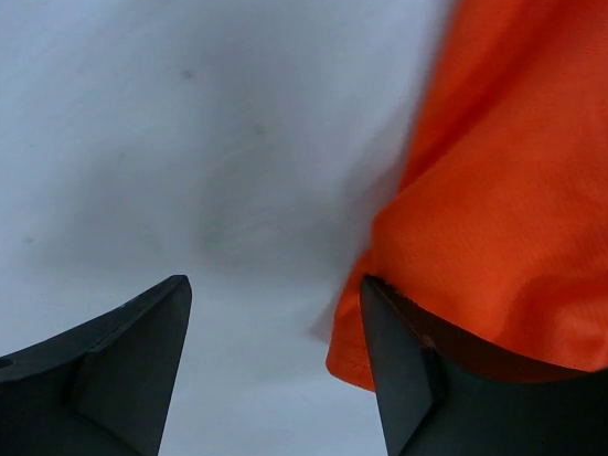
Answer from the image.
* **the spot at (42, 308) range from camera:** 19 cm
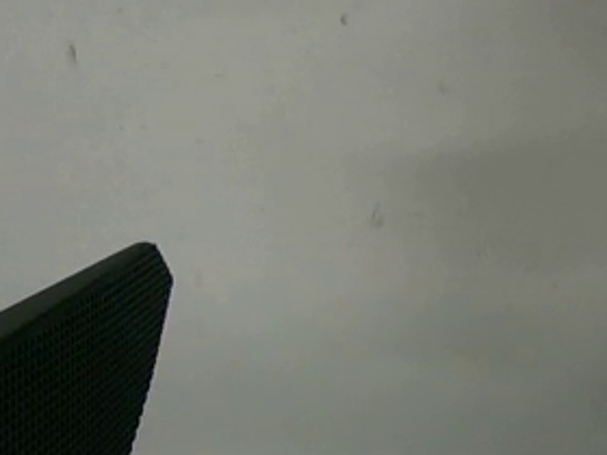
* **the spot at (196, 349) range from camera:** 33 cm
